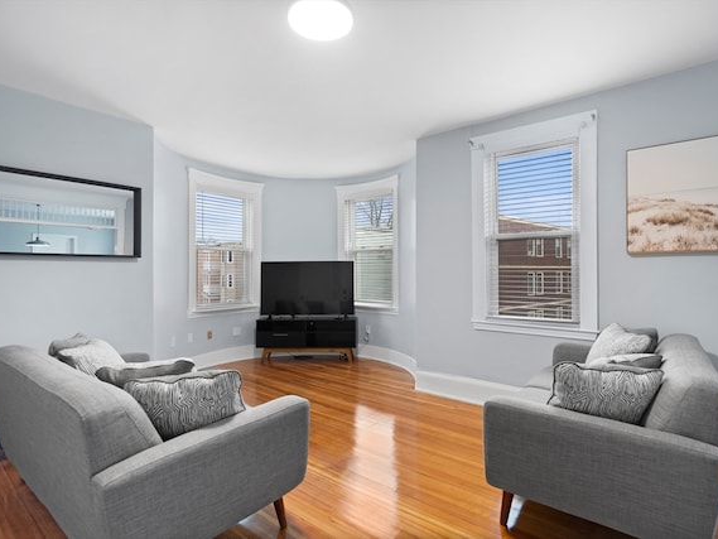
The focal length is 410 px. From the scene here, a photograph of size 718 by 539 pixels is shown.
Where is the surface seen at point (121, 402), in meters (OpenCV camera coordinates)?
(-0.78, 0.44, 1.36)

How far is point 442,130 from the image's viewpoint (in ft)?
12.5

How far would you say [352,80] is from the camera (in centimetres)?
278

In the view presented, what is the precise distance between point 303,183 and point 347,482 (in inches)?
176

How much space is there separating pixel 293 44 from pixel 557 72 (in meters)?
1.74

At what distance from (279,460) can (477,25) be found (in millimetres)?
2342

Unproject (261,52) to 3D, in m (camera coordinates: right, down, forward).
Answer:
(-0.58, -1.29, 2.43)

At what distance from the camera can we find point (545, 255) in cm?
333

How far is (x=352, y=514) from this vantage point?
2.00m

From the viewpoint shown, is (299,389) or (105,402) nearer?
(105,402)

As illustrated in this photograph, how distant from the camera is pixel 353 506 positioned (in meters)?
2.07

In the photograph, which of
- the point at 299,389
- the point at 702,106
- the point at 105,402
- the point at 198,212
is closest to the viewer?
the point at 105,402

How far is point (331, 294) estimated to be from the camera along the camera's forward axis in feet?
17.7

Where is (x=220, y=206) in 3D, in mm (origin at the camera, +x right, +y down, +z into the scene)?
(-1803, -819, 5322)

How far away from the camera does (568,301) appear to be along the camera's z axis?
3.22 m

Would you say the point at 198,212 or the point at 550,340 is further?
the point at 198,212

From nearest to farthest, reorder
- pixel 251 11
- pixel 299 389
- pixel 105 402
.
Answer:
pixel 105 402
pixel 251 11
pixel 299 389

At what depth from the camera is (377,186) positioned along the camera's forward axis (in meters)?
5.49

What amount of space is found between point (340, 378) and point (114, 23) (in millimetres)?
3614

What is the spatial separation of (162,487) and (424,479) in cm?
152

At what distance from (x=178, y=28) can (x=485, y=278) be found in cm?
287

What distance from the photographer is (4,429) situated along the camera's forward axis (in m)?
2.09

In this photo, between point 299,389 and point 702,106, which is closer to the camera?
point 702,106
